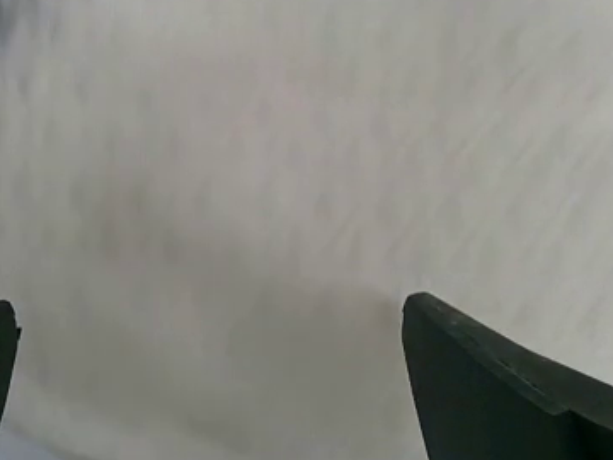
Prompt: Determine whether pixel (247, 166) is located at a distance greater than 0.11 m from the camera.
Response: yes

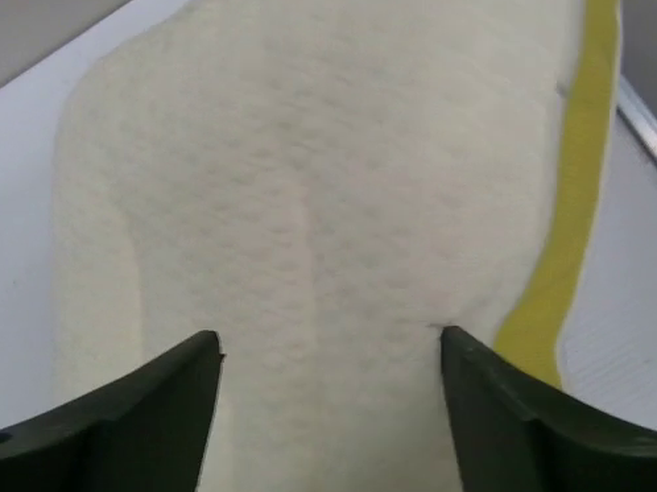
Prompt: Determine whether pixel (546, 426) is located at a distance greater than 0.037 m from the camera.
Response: yes

